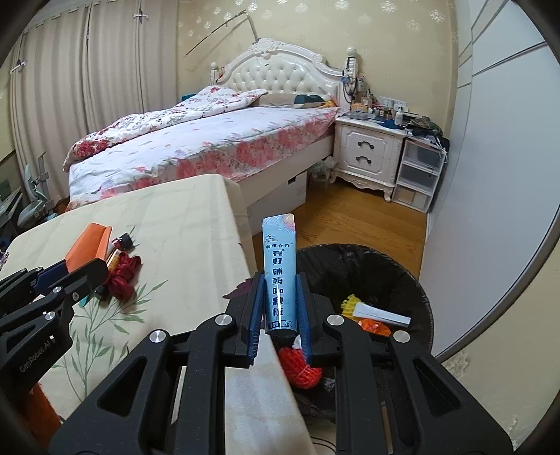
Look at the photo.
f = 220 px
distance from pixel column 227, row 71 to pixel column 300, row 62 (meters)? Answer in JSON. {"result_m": 1.01}
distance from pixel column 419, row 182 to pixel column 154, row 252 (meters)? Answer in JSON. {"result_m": 1.65}
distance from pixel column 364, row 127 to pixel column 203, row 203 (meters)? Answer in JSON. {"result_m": 1.39}
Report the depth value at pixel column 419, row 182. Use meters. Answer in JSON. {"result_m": 1.33}
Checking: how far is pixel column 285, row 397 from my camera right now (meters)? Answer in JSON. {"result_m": 0.12}
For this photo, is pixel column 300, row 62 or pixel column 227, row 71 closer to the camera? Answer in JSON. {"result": "pixel column 300, row 62"}
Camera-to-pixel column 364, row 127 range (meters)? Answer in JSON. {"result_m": 1.33}
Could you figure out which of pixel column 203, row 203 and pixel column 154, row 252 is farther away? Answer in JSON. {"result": "pixel column 203, row 203"}
